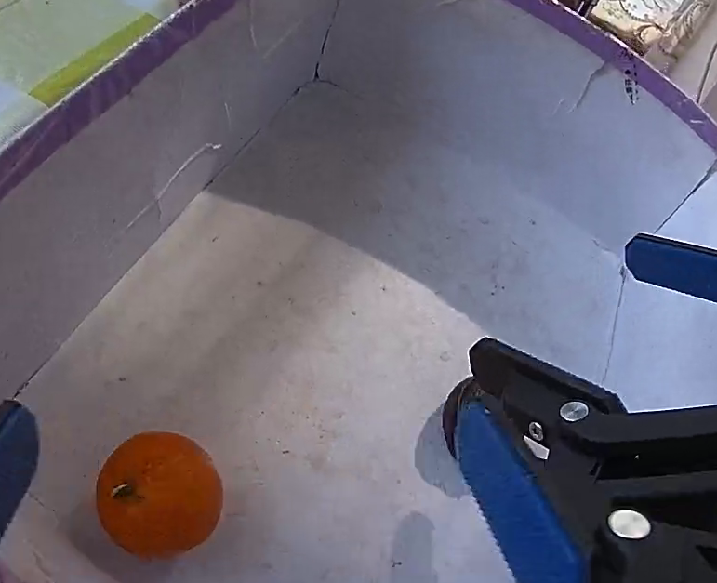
The z-distance from the camera to the spot at pixel 165,476 is 6.9 inches.
The photo places the spot at pixel 182,178 at a depth of 9.9 inches.
Between the spot at pixel 44,515 and the spot at pixel 220,407, the one that comes first in depth is the spot at pixel 44,515.
The camera sees the spot at pixel 711,190 at a depth of 10.7 inches.
The photo places the spot at pixel 115,134 at a depth of 6.7 inches.
